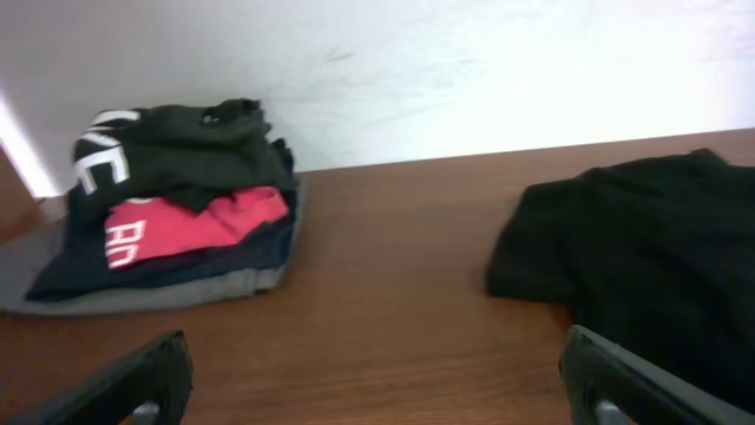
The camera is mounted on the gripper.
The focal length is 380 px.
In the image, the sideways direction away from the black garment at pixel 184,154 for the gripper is right.
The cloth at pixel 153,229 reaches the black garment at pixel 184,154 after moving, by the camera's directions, 0.02 m right, 0.07 m up and 0.02 m forward.
